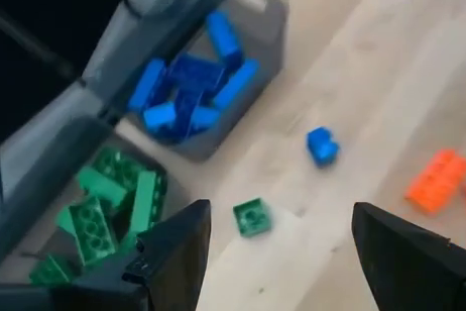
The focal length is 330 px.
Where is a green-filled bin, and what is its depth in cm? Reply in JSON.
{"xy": [79, 222], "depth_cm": 33.0}
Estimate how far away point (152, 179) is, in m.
0.324
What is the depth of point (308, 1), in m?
0.425
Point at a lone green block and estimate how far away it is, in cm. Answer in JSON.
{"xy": [251, 217], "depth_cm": 34.8}
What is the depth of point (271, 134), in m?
0.379
